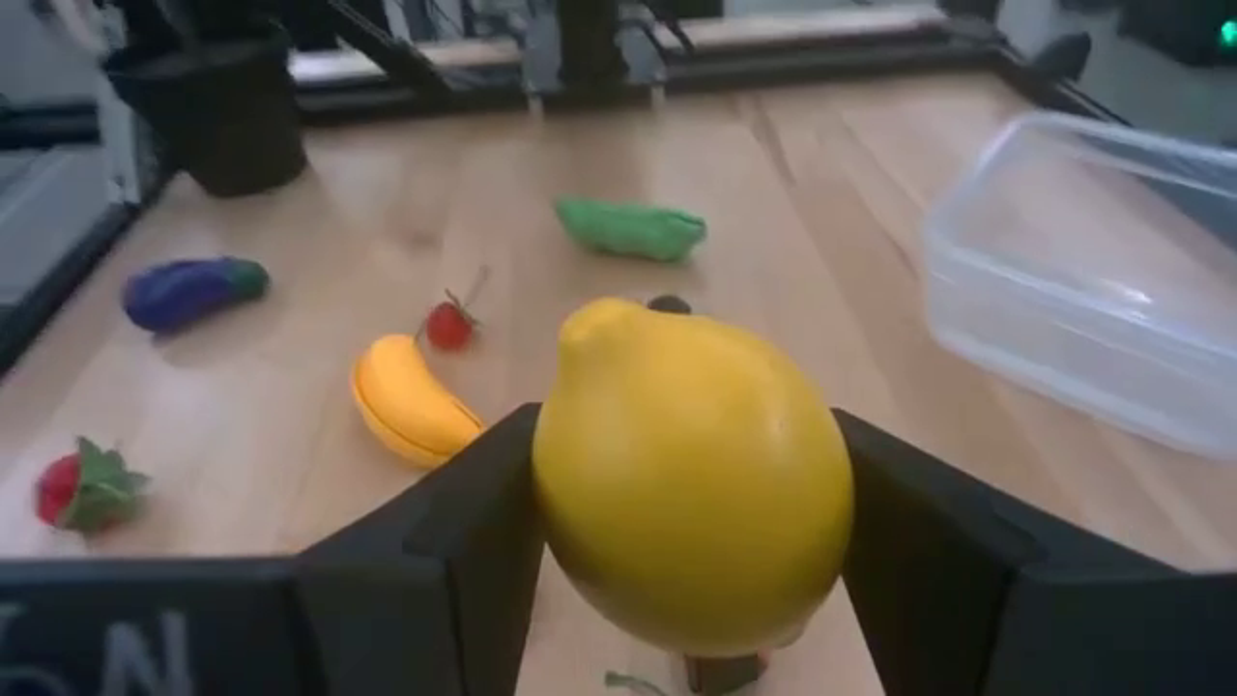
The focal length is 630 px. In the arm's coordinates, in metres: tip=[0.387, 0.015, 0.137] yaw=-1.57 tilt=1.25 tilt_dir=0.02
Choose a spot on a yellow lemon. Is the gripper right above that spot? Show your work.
Yellow lemon: pixel (690, 474)
Going straight down, the gripper lands at: (677, 450)
Error right in the picture ≈ 0.000 m
Error up in the picture ≈ -0.026 m
Picture right, in the arm's axes = (cos(yaw), sin(yaw)) = (cos(-1.57), sin(-1.57)) = (0.001, -1.000)
Picture up, in the arm's axes = (-sin(yaw), cos(yaw)) = (1.000, 0.001)
Move = error right × picture right + error up × picture up = 0.000 × (0.001, -1.000) + (-0.026) × (1.000, 0.001) = (-0.026, 0.000) m
Target = tip + move = (0.387, 0.015) + (-0.026, 0.000) = (0.361, 0.015) m
Distance to move = √((-0.026)² + 0.000²) = 0.026 m
Lined up (within 0.02 m)? 0.026 ≥ 0.02, so no
